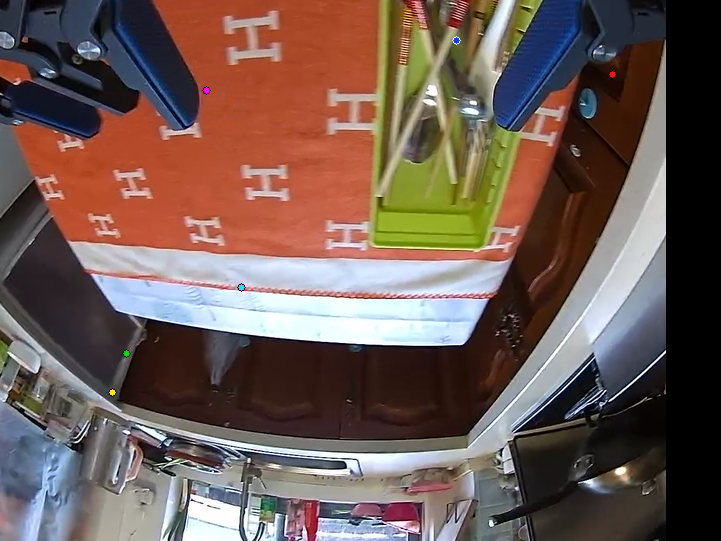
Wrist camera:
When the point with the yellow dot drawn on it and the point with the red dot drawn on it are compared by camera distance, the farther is the point with the yellow dot drawn on it.
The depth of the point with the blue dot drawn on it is 21.1 centimeters.
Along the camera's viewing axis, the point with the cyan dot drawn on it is 48.3 centimeters out.
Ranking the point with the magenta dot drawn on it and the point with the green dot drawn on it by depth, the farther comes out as the point with the green dot drawn on it.
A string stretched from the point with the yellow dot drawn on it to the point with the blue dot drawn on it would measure 121.4 centimeters.
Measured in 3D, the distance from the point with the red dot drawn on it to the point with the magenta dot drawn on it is 41.2 centimeters.
